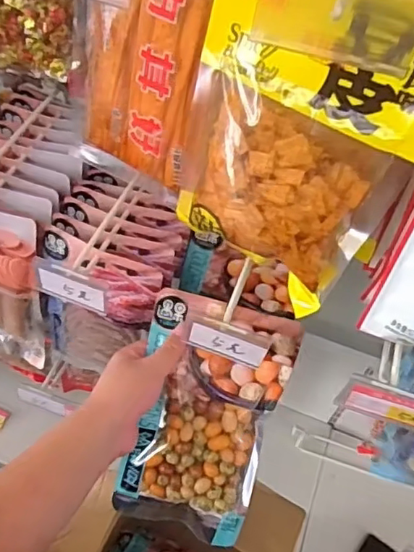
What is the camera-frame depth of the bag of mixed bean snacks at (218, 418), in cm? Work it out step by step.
Opposite edges: (218, 300), (157, 520)
Physical size across the line of sight ≈ 24.1 cm
Size in the image = √((218 - 157)² + (520 - 300)²) = 228 px
Focal length ≈ 560 px
Distance = focal length × physical size / size in the image = 560 × 24.1 / 228 = 59.2 cm
